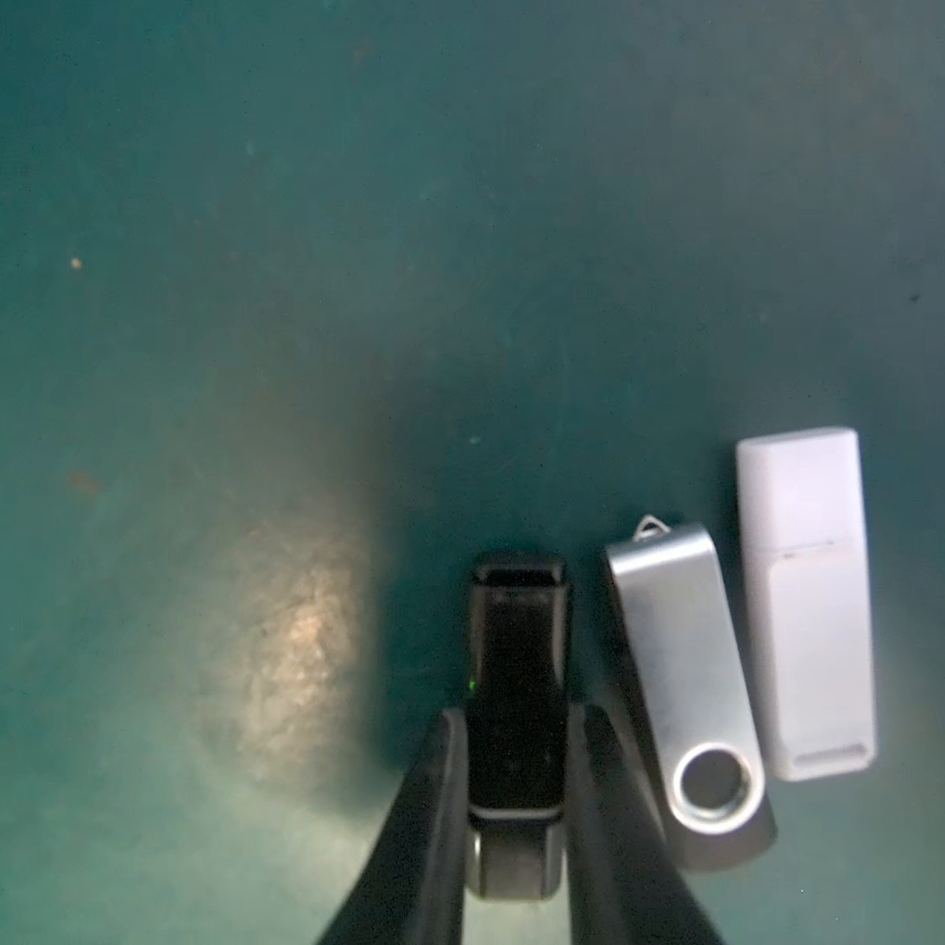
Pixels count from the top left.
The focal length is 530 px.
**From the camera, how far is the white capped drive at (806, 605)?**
3.5 in

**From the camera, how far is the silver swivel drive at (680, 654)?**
3.4 in

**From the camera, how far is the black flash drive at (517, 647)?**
3.3 in

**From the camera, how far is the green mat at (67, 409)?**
3.4 in

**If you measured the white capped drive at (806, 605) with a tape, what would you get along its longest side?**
2.2 in

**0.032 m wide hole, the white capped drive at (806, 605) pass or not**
yes

